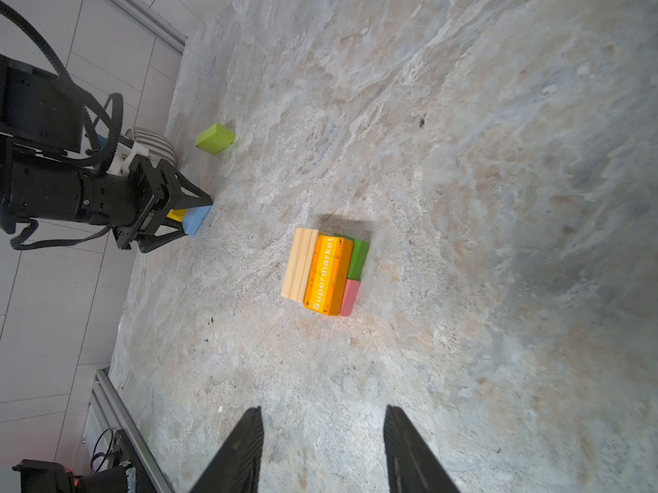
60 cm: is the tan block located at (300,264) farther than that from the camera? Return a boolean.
false

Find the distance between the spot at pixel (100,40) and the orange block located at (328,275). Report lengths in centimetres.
72.0 cm

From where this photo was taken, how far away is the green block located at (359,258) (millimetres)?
228 mm

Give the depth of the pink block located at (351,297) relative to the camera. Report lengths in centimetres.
22.8 cm

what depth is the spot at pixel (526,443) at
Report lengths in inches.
5.8 in

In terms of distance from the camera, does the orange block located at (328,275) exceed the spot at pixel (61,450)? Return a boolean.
false

